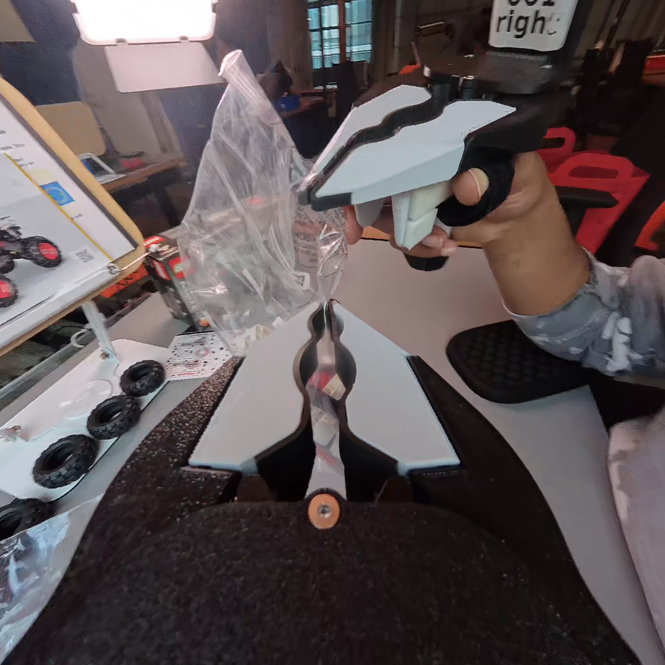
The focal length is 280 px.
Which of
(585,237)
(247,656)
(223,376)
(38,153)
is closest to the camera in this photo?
(247,656)

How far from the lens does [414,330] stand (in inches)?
17.94

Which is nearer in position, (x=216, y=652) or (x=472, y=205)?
(x=216, y=652)

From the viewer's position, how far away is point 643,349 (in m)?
0.287

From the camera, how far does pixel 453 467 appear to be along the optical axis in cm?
6.4

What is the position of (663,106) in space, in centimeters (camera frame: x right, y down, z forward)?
(100.2, -68.4, 84.4)

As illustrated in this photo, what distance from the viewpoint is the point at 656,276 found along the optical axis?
26.9cm

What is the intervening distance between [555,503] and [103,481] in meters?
0.473

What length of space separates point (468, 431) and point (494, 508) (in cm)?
1.8

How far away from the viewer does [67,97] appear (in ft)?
4.411

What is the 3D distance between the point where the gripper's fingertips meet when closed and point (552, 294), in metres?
0.247

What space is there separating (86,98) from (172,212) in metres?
2.713

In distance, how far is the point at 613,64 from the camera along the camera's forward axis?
10.613 ft

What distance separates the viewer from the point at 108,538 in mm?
51

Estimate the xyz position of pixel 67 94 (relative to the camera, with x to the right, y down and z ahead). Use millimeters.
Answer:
(-1270, -1141, 1335)

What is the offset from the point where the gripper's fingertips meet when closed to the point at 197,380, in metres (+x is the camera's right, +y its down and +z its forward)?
(-0.198, 0.085, 0.257)

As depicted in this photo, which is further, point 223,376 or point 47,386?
point 47,386

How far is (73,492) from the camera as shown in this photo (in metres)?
0.305

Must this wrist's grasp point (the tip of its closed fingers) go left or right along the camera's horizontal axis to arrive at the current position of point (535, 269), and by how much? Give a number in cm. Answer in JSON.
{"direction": "right", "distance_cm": 18.1}

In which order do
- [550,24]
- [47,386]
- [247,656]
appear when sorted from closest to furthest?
[247,656]
[550,24]
[47,386]

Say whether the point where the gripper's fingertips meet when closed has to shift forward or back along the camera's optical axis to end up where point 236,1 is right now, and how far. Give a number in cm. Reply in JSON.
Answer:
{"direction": "forward", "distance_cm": 28.0}

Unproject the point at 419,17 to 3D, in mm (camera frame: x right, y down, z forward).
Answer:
(1420, -5155, 4566)

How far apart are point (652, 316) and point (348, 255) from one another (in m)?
0.492

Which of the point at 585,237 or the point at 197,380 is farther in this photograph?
the point at 585,237

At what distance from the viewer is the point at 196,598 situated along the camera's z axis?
42 mm

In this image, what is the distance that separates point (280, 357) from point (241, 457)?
37 millimetres

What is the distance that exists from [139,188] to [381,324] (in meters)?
1.981
